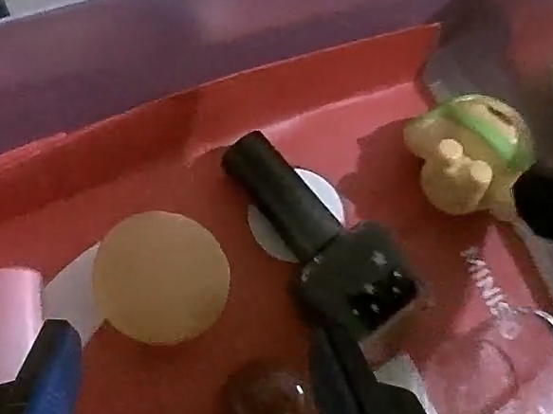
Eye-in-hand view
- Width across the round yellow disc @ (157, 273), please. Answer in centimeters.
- 3.8 centimeters.
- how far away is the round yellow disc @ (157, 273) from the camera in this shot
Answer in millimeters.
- 158 millimeters.
